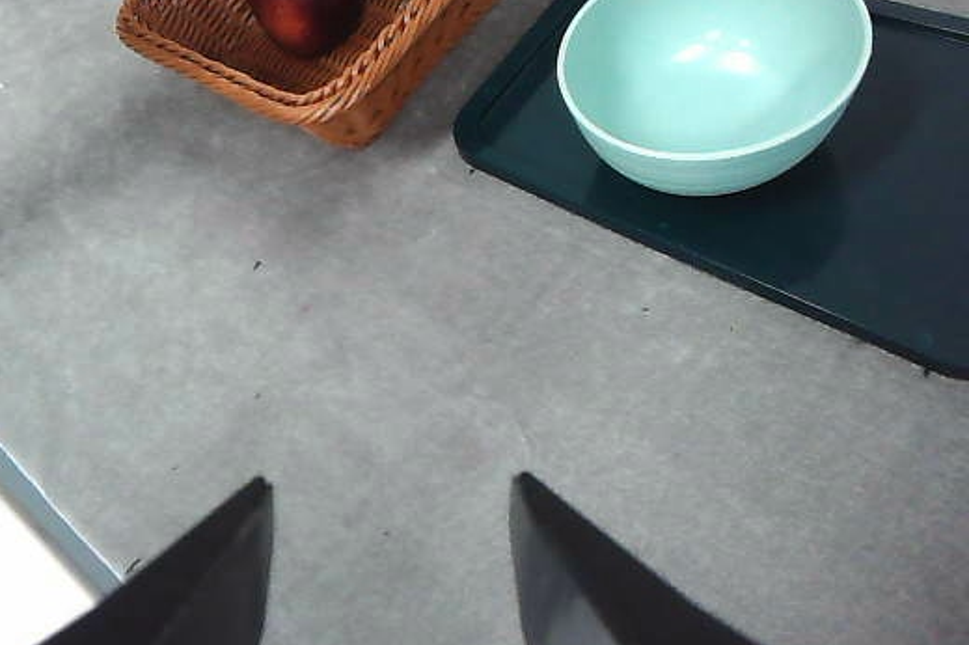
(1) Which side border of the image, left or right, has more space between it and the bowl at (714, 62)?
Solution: left
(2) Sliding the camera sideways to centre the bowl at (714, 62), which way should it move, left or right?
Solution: right
